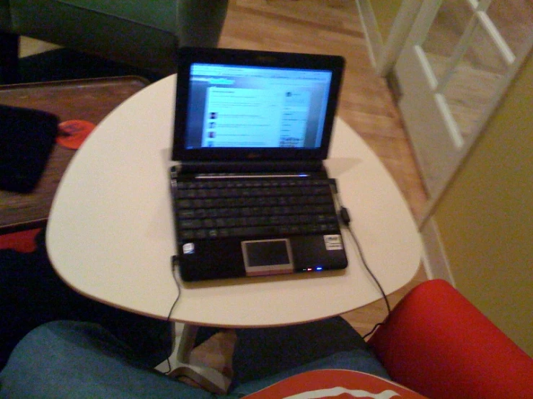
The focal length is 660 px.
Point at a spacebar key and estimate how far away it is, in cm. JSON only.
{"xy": [255, 230], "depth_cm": 100.5}
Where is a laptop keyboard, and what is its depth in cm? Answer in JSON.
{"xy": [254, 208], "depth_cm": 103.0}
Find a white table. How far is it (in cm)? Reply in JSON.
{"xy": [141, 228], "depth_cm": 99.7}
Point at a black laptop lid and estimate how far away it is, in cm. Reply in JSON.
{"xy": [254, 105], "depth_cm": 104.0}
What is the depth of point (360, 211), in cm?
111.5
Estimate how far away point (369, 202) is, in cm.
113.3
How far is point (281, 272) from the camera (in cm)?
98.8
